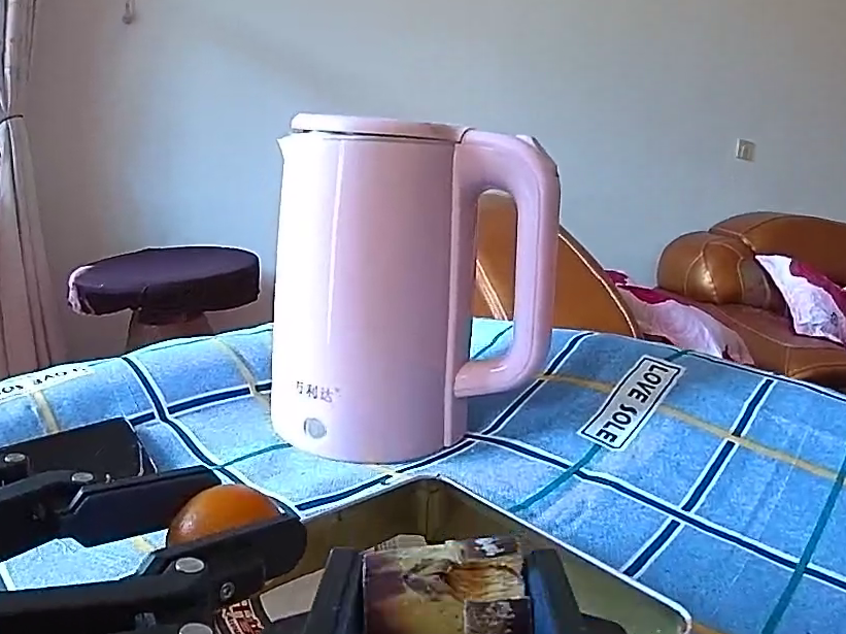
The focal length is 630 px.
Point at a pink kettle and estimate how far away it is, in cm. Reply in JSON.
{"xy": [376, 374], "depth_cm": 38.9}
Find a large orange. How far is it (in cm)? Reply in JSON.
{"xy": [222, 509], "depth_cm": 18.1}
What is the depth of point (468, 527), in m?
0.30
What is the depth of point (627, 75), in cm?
218.8
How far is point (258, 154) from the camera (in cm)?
206.5
